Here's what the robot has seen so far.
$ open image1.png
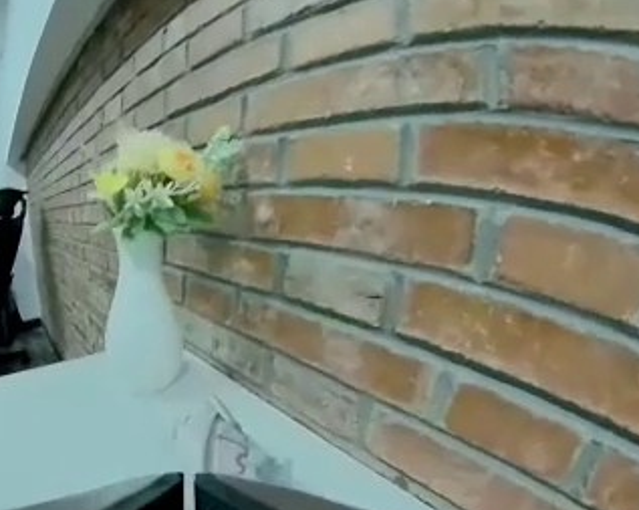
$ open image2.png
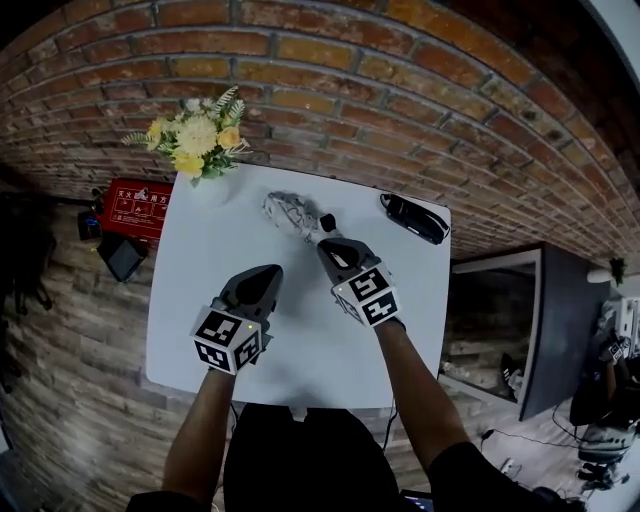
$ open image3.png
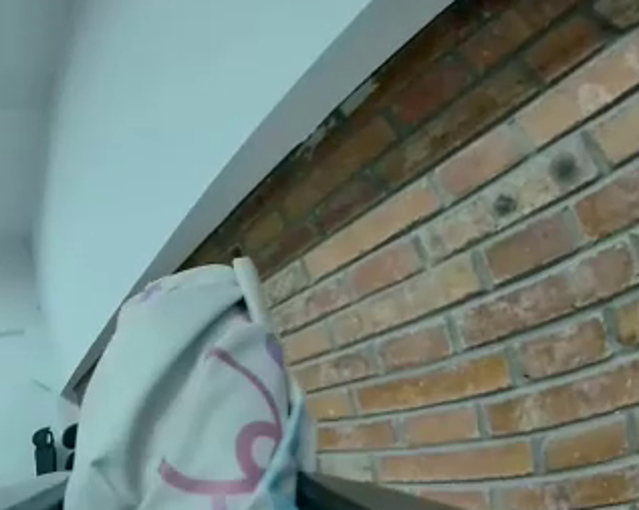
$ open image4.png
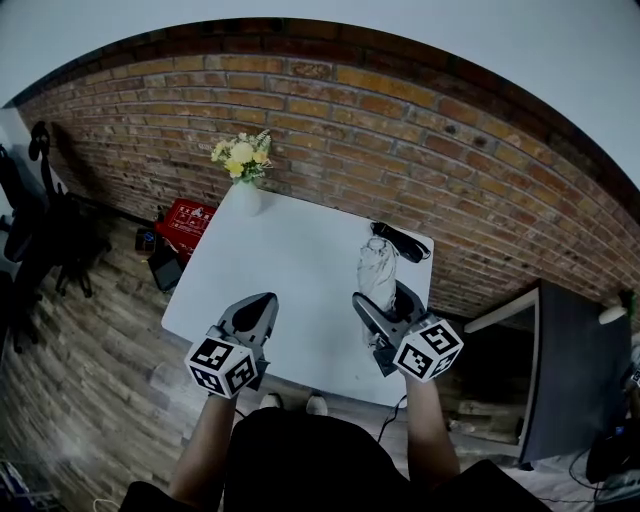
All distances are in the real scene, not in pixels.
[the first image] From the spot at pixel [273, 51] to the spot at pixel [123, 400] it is 0.422 metres.
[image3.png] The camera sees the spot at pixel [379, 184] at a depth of 0.466 metres.
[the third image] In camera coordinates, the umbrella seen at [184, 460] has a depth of 0.058 metres.
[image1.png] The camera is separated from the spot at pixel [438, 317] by 0.238 metres.
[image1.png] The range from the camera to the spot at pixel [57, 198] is 0.927 metres.
